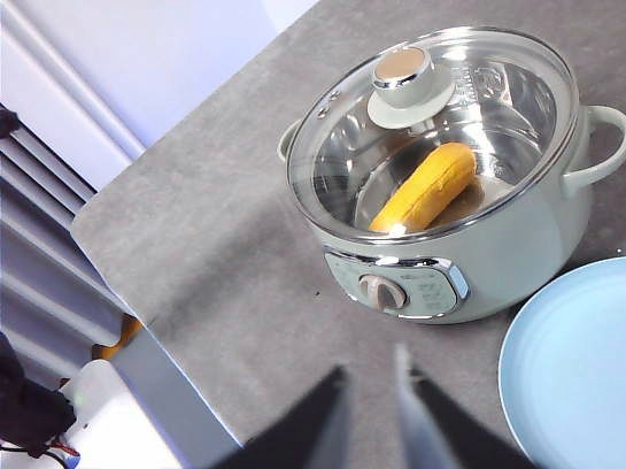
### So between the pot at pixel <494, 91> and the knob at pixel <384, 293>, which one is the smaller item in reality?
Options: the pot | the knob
the knob

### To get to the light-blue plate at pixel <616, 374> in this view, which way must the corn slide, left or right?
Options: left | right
right

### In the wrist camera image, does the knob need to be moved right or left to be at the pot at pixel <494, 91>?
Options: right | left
right

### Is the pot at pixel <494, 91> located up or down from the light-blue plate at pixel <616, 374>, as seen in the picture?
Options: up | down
up

